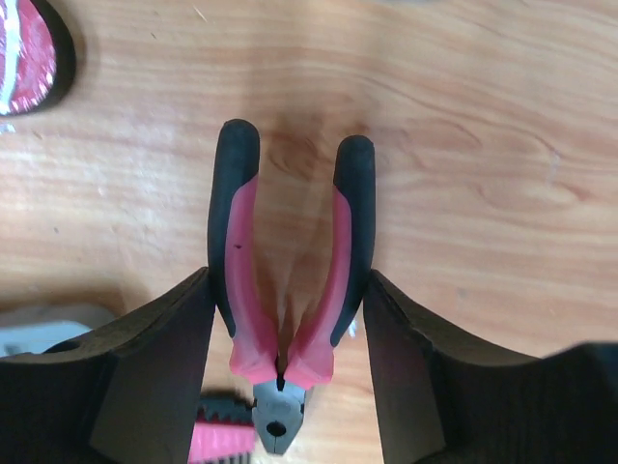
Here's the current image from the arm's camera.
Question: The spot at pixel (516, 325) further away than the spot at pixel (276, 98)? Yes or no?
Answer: yes

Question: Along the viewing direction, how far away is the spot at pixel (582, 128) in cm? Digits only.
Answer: 14.8

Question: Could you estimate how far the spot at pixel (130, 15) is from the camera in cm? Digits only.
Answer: 12.5

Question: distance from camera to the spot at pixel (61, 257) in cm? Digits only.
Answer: 15.5

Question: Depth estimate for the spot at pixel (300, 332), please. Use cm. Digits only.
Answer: 14.8

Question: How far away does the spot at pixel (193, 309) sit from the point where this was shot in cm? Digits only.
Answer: 11.2

